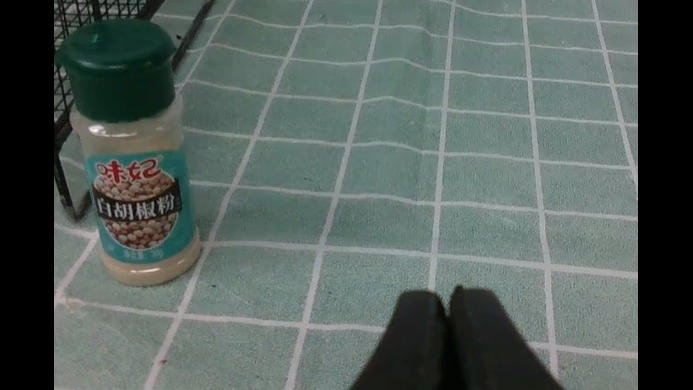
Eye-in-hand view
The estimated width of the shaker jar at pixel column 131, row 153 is 0.035 metres.
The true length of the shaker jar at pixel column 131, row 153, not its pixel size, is 0.107 metres.
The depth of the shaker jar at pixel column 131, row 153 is 0.301 metres.
